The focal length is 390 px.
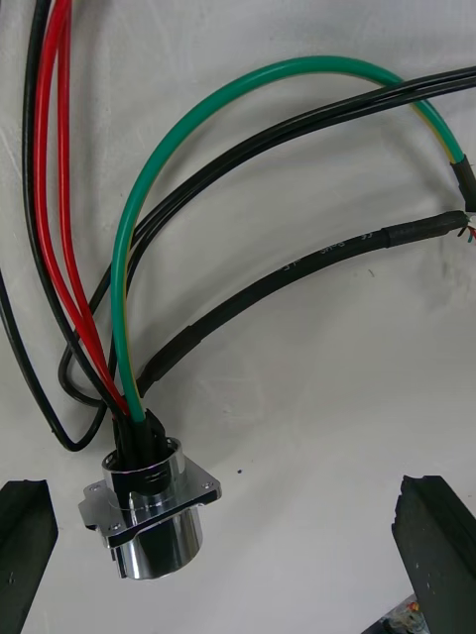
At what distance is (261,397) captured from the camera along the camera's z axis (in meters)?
0.123

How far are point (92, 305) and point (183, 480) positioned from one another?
0.049 m

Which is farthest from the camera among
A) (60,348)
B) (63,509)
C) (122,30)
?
(63,509)

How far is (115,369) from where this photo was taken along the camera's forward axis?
3.94 inches

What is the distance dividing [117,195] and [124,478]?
0.065 metres

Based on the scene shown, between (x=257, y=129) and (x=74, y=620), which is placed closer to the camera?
(x=257, y=129)

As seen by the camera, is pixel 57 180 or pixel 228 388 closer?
pixel 57 180

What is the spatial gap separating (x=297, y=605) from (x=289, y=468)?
0.092 meters

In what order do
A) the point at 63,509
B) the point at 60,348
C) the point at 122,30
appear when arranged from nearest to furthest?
the point at 122,30 → the point at 60,348 → the point at 63,509

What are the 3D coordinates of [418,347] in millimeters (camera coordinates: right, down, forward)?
(63, 11, 132)

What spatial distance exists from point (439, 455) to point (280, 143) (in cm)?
14.3

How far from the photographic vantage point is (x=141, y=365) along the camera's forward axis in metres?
0.107

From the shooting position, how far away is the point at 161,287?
10.0 cm

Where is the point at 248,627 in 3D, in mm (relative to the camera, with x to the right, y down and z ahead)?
(6, 143, 175)

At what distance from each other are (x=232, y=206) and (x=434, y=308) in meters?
0.077

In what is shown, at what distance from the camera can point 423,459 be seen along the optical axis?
159mm

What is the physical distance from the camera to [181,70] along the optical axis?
0.080 m

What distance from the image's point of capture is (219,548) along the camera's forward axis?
0.146 m

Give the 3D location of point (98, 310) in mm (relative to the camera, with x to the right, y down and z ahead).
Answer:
(-34, -1, 97)

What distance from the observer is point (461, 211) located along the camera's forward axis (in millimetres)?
106

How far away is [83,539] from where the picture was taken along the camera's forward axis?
0.125m

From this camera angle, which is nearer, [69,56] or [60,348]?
[69,56]

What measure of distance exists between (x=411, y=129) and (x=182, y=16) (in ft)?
0.203
